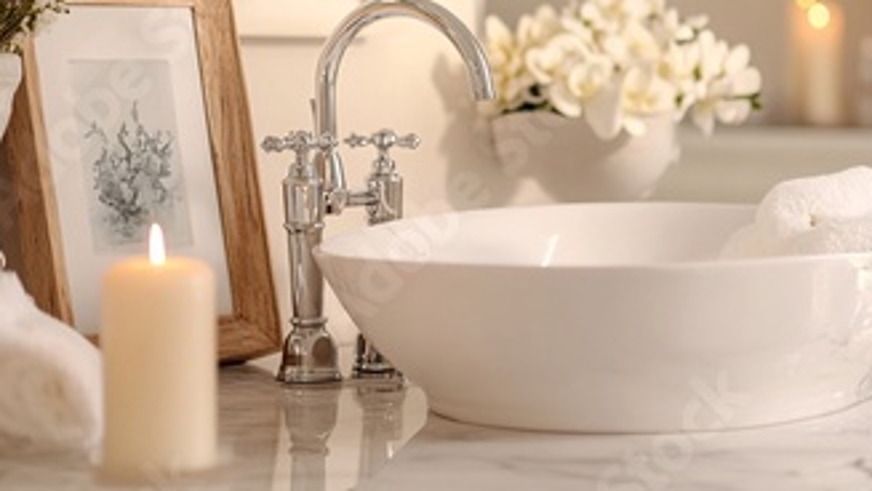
- Ignore everything else; how wide is the white pillar candle at x=158, y=364? Report lengths in feet. Digits only.
= 0.2
- What's farther from the viewpoint: the white vase at x=585, y=156 or the white pillar candle at x=158, y=364?
= white vase
- Between the white flower arrangement at x=620, y=62 and the folded white towel at x=14, y=364, which is further from where the shot was taken?
= white flower arrangement
- How far does the white vase at x=585, y=156 extend at its longest? Report lengths in feet. Digits only.
= 0.5
- how long the white pillar candle at x=158, y=364 is? Report lengths in feet. Digits only.
= 0.5
